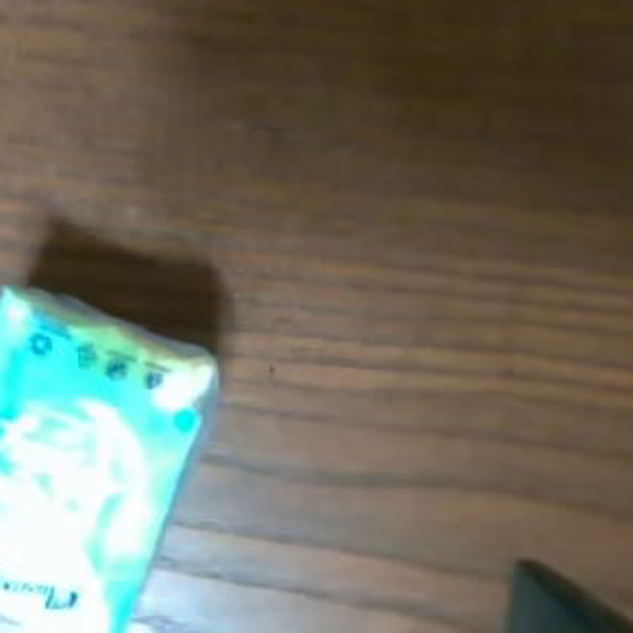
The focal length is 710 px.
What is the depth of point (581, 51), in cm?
17.9
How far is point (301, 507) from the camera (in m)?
0.195
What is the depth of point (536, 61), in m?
0.179
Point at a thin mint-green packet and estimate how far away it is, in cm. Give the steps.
Location: (92, 405)
Endpoints: (17, 621), (118, 320)
Span in pixels = √((118 − 17)² + (621 − 320)²) = 317 px
Real span ≈ 7.3 cm
Depth = focal length × real span / span in pixels = 710 × 7.3 / 317 = 16.4 cm
